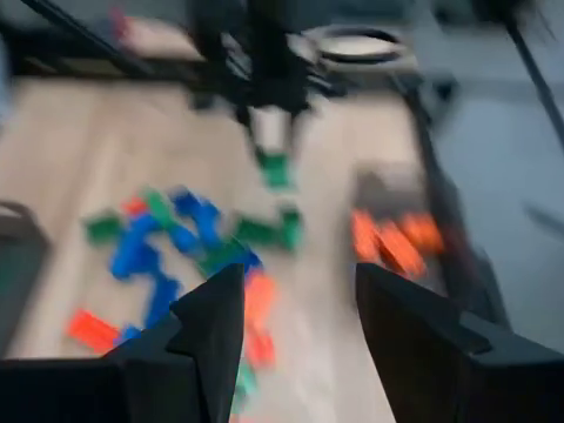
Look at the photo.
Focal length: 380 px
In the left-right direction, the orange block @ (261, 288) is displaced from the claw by 1.6 cm to the left.
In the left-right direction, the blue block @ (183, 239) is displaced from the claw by 12.2 cm to the left.
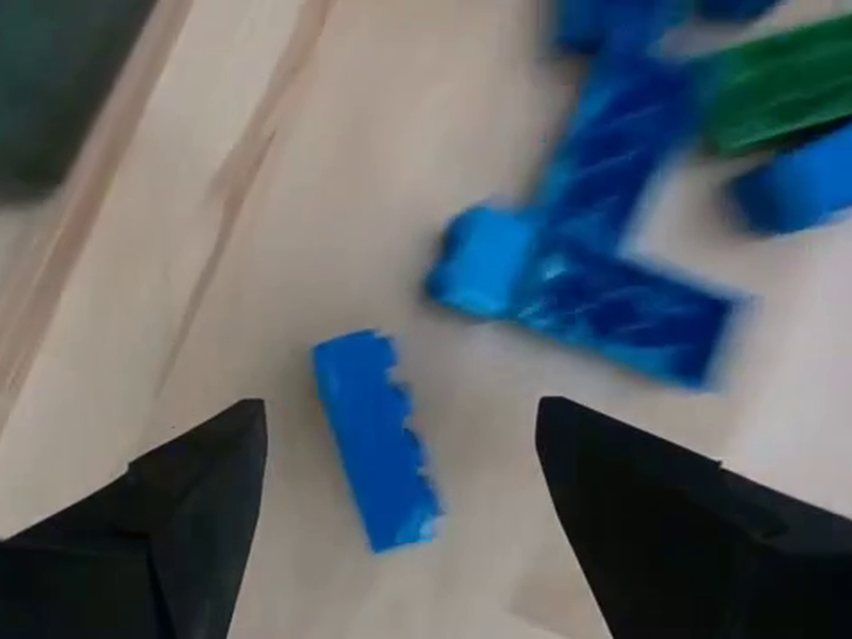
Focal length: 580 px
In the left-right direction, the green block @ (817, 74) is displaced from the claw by 13.9 cm to the right.
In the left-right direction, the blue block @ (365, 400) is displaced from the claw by 0.5 cm to the left.
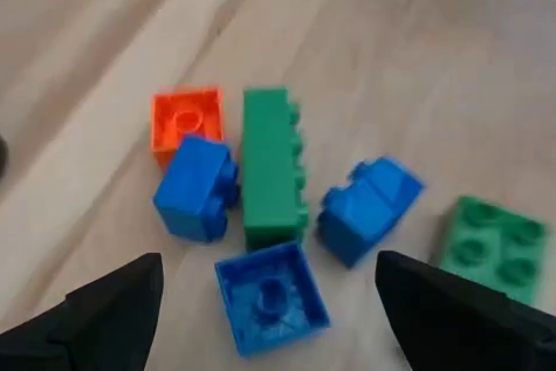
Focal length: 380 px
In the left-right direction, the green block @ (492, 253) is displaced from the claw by 8.0 cm to the right.
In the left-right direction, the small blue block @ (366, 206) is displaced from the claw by 3.6 cm to the right.
